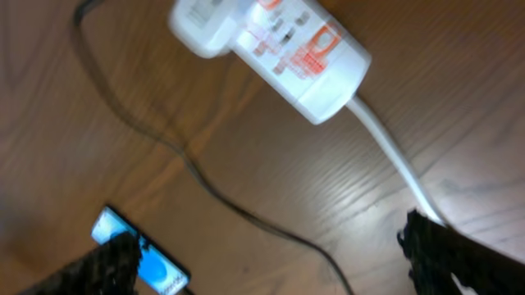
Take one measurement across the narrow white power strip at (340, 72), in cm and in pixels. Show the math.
True span ≈ 7.1 cm
Endpoints: (308, 119), (360, 45)
Span in pixels = √((360 − 308)² + (119 − 45)²) = 90 px
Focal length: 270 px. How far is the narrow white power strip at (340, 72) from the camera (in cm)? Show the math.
Distance = focal length × true span / span in pixels = 270 × 7.1 / 90 = 21.3 cm
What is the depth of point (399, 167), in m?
0.247
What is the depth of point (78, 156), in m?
0.361
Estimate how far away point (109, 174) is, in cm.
35.7
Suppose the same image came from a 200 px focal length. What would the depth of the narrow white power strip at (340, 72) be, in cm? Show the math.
Distance = focal length × true span / span in pixels = 200 × 7.1 / 90 = 15.8 cm
